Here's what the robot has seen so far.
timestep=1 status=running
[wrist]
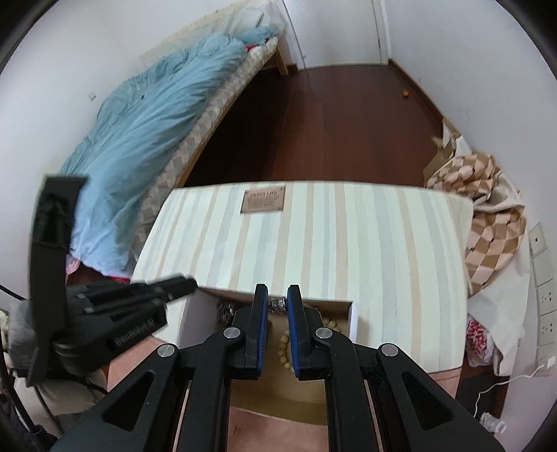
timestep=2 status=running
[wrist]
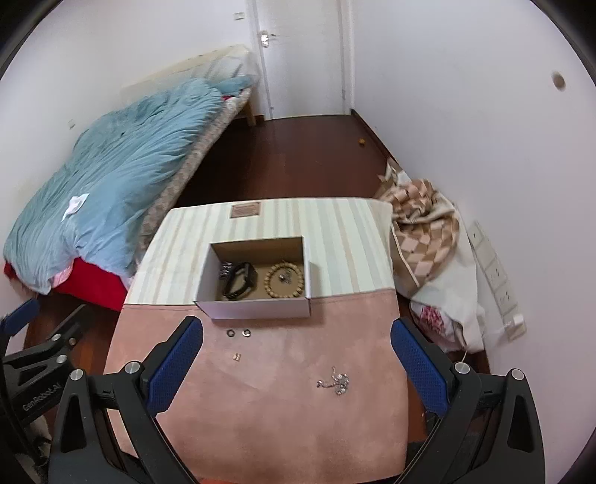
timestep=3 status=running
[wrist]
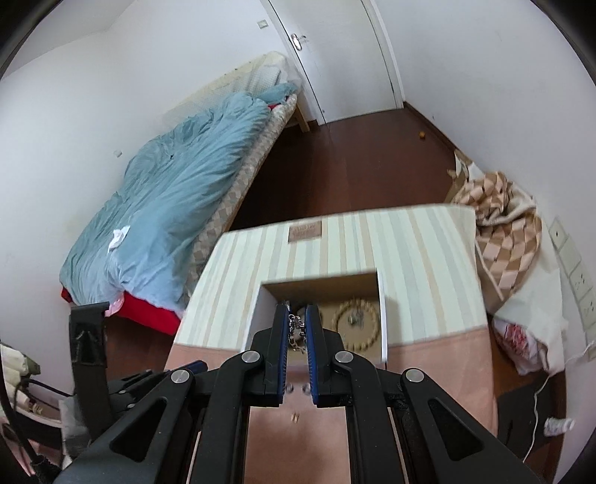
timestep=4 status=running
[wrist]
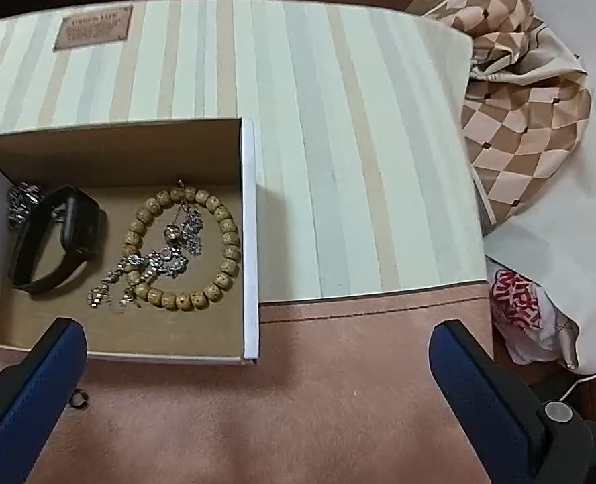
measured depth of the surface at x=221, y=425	21.8 cm
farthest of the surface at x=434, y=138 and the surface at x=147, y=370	The surface at x=434, y=138
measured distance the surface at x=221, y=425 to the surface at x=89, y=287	11.7 cm
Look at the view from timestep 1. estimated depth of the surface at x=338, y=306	19.8 cm
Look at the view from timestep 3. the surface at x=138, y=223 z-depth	52.7 cm
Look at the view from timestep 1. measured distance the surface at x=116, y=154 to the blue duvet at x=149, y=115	19.5 cm
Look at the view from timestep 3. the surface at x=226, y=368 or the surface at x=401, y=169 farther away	The surface at x=401, y=169
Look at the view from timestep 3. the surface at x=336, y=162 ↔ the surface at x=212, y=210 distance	111.1 cm
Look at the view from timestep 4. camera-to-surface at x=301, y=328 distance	24.2 cm
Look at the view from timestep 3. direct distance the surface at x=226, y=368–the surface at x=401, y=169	142.1 cm
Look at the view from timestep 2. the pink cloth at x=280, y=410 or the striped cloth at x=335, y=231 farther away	The striped cloth
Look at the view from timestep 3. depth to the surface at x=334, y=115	204.5 cm
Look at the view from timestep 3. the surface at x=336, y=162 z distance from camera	150.4 cm
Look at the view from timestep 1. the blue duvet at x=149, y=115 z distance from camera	49.2 cm
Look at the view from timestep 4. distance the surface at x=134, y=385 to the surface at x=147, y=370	1.3 cm
